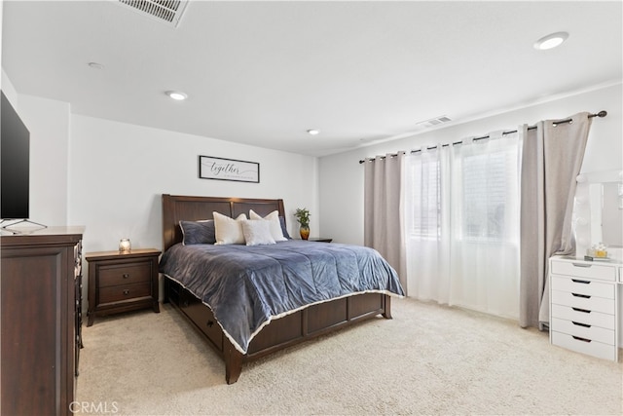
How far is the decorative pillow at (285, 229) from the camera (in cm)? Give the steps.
Endpoints: (281, 216), (288, 239)
Real size ≈ 39.3 cm
Size in the image = √((288 − 281)² + (239 − 216)²) = 24 px
Focal length ≈ 290 px
Depth = focal length × real size ÷ size in the image = 290 × 39.3 ÷ 24 = 474.9 cm
